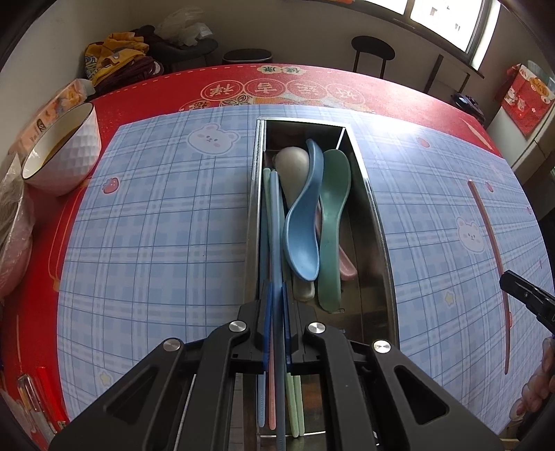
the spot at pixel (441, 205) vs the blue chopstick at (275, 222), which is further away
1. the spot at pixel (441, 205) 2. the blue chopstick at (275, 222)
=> 1. the spot at pixel (441, 205)
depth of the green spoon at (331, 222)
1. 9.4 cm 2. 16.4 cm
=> 2. 16.4 cm
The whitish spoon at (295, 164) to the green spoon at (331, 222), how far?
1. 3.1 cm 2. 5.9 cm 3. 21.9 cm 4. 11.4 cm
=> 2. 5.9 cm
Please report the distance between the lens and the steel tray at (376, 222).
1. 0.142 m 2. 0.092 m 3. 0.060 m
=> 1. 0.142 m
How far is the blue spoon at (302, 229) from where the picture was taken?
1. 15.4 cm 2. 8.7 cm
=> 1. 15.4 cm
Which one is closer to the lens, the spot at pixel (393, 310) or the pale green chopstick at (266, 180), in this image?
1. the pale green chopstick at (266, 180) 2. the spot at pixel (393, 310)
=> 2. the spot at pixel (393, 310)
